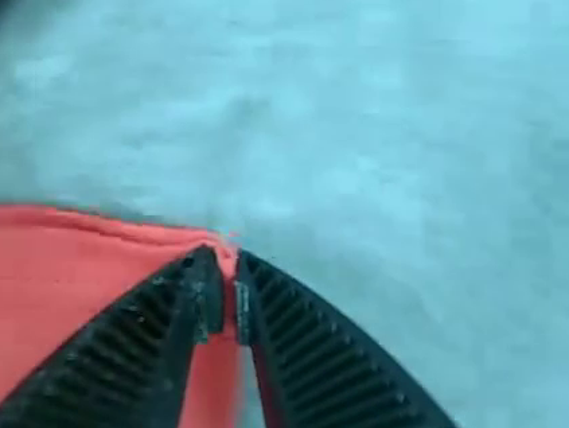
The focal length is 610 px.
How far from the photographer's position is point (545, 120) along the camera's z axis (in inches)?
5.61

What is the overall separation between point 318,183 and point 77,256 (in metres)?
0.06

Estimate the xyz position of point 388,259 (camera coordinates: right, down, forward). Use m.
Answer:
(0.026, 0.011, 0.153)

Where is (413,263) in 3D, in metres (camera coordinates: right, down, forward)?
(0.032, 0.012, 0.154)

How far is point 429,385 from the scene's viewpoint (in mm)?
172

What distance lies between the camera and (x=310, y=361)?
0.332 feet

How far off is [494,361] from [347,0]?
0.344ft

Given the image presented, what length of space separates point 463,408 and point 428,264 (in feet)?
0.16

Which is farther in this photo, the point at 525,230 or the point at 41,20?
the point at 525,230

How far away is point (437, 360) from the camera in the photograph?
16.9cm

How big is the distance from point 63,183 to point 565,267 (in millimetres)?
125

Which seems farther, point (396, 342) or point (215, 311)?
point (396, 342)

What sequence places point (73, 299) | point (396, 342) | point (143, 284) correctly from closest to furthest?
point (143, 284) < point (73, 299) < point (396, 342)

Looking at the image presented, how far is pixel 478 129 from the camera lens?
14.2 cm

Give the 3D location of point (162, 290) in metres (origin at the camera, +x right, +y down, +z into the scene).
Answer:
(-0.024, 0.015, 0.119)

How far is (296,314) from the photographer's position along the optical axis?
0.11m

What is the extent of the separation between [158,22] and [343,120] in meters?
0.05

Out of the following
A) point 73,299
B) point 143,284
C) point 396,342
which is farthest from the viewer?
point 396,342

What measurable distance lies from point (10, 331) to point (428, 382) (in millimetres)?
108

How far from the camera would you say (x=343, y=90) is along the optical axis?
0.443 ft

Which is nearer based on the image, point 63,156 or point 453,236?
point 63,156

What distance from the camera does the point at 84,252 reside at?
0.14m

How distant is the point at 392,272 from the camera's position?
0.15 m
